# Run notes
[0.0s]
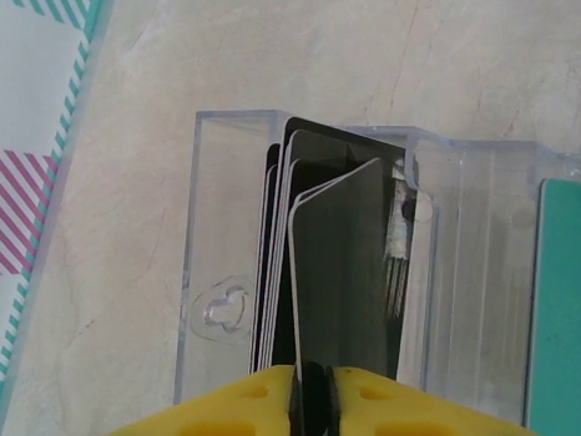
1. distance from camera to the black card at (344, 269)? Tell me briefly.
Its depth is about 4.1 in.
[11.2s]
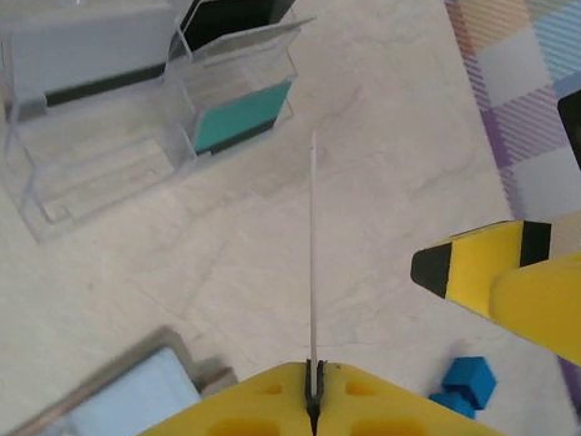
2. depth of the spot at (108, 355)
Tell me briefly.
The depth is 11.2 in.
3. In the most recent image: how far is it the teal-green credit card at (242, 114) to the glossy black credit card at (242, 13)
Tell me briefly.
I'd say 2.6 in.
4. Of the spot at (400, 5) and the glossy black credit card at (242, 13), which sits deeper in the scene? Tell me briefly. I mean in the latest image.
The spot at (400, 5) is the farther one.
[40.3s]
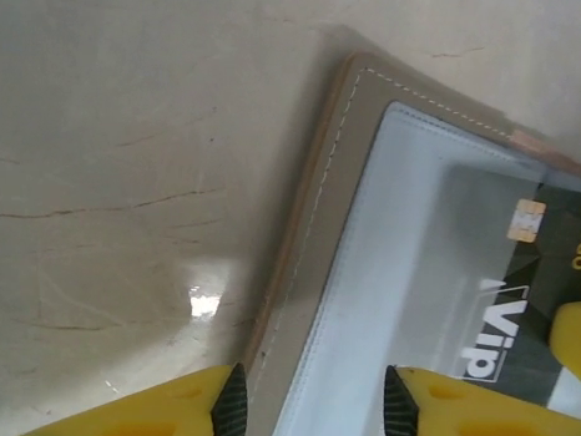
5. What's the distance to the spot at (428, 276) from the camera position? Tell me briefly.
4.8 in or so.
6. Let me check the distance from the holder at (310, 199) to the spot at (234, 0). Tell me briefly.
I'd say 1.7 in.
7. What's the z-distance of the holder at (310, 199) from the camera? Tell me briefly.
It's 4.2 in away.
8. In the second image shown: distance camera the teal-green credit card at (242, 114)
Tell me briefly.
It's roughly 13.3 in from the lens.
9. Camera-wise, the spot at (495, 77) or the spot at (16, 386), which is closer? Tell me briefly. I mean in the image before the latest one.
The spot at (16, 386) is nearer the lens.
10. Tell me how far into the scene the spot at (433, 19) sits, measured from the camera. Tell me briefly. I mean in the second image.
The spot at (433, 19) sits about 24.7 in away.
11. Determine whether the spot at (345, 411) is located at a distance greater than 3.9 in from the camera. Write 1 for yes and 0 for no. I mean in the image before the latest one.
0
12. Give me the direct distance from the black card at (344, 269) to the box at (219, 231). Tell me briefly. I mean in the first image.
That's roughly 5.7 in.
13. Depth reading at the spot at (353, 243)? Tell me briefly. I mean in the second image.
The camera is 17.1 in from the spot at (353, 243).
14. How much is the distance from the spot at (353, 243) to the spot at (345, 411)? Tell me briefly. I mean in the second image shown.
The distance is about 14.4 in.
